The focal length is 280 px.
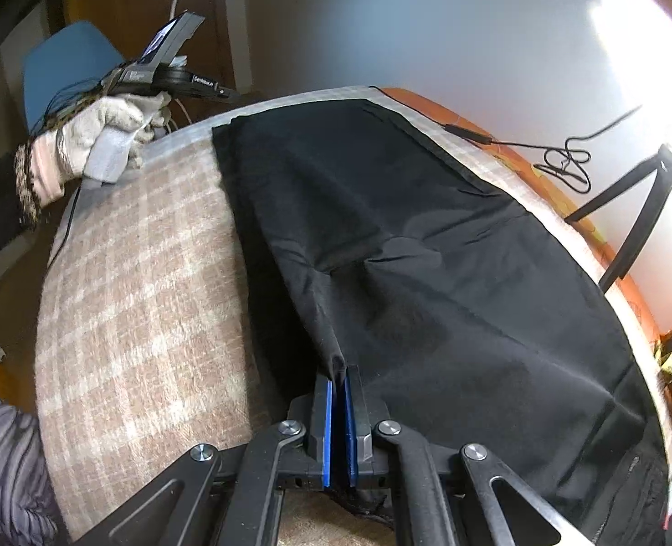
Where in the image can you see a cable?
(562, 157)

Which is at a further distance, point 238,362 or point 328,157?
point 328,157

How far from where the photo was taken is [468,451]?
6.3cm

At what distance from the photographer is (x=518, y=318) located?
17.2 cm

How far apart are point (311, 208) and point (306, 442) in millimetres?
185

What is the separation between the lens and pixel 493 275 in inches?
7.56

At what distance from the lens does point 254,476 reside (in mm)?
53

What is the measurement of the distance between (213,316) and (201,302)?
0.054 ft

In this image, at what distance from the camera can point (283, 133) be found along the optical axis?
300 mm

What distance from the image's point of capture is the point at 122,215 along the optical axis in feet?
0.791

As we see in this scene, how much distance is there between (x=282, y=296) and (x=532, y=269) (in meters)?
0.200

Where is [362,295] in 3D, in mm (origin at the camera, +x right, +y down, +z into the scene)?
(16, 14, 176)

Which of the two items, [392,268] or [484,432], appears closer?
[484,432]

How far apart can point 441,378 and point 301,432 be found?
3.80 inches

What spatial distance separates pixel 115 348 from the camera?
0.158m

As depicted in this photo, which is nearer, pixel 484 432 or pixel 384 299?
pixel 484 432

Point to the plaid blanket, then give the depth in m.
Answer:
(138, 301), 0.181 m

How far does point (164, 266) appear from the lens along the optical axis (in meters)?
0.201

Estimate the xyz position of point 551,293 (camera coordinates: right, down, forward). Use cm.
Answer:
(17.6, 1.2, 18.2)
